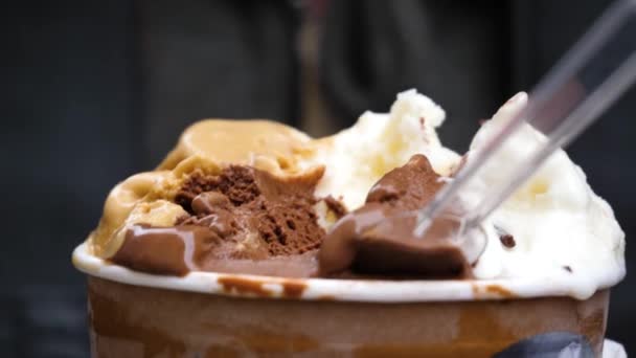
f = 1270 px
Input: How long is the cup rim at x=332, y=284 please? Use inches. Roughly is fine.
Output: 3 in
